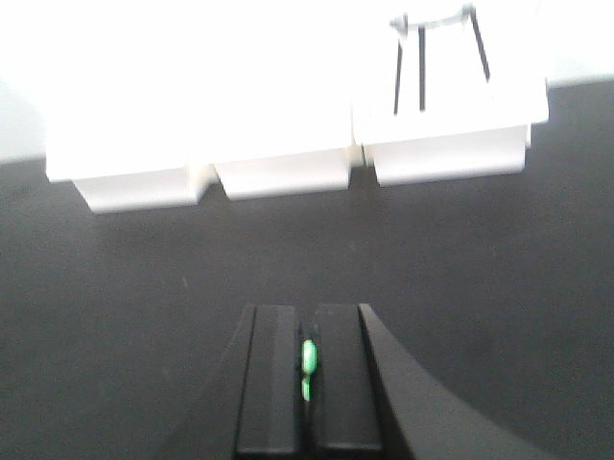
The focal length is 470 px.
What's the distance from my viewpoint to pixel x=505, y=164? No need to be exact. The distance between the lens and pixel x=505, y=164 is 412 mm.
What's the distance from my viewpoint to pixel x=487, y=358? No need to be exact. The distance between the lens and pixel x=487, y=358 is 267 mm.
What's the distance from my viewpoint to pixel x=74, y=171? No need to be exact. The distance between the lens and pixel x=74, y=171 is 489 mm.
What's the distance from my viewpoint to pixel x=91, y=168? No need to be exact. The distance between the lens and pixel x=91, y=168 is 490 mm.
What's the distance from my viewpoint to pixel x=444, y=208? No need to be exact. The distance between the lens and pixel x=444, y=208 is 405 mm.
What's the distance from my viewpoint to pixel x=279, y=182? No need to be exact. The distance between the lens and pixel x=279, y=182 is 466 mm.
